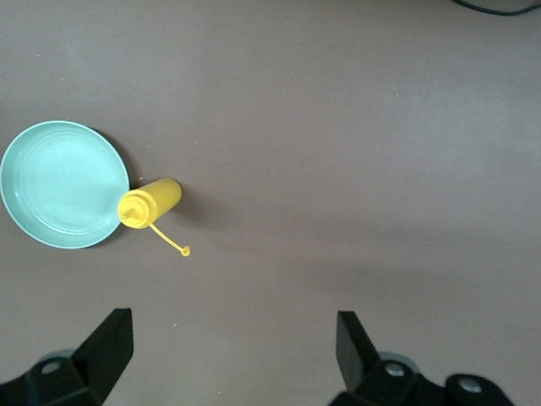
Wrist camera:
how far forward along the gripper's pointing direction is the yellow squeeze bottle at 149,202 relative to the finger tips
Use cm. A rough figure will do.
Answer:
26
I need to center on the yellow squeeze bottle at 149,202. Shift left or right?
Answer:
left
